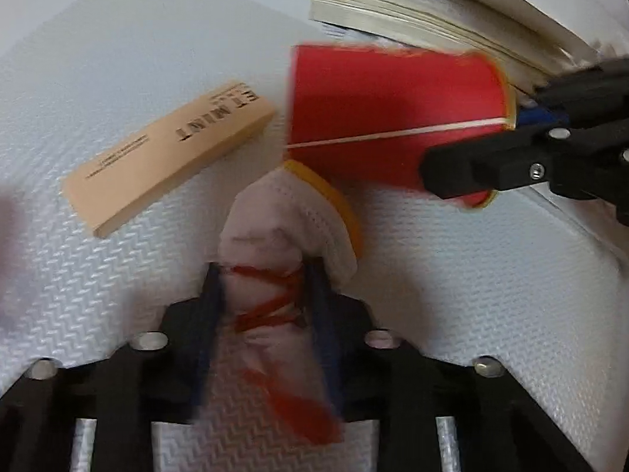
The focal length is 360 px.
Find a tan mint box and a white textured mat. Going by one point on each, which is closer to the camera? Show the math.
Tan mint box: pixel (171, 154), depth: about 13.4 cm
White textured mat: pixel (30, 78), depth: about 16.8 cm
Comparison: 13.4 < 16.8
Answer: tan mint box
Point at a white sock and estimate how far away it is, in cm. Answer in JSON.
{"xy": [282, 231], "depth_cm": 10.9}
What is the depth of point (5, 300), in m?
0.110
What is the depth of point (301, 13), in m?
0.226
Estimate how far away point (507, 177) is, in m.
0.089
